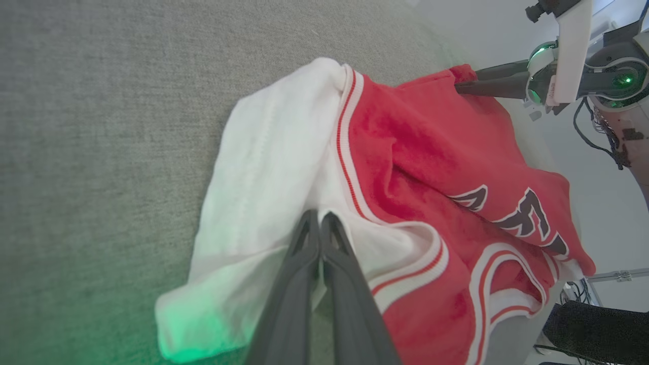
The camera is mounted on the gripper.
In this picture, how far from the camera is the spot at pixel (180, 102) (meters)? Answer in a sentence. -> The spot at pixel (180, 102) lies at roughly 0.102 meters from the camera.
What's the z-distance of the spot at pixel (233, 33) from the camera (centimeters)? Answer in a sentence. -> Seen from the camera, the spot at pixel (233, 33) lies at a depth of 13.3 centimeters.
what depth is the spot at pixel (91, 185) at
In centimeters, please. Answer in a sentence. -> The camera is separated from the spot at pixel (91, 185) by 7.8 centimeters.
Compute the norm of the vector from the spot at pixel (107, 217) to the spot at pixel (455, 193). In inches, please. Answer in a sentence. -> distance from the spot at pixel (107, 217) to the spot at pixel (455, 193) is roughly 7.1 inches
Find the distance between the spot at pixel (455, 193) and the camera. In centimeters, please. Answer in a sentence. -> In camera coordinates, the spot at pixel (455, 193) has a depth of 16.5 centimeters.
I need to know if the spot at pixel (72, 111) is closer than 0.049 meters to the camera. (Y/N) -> N
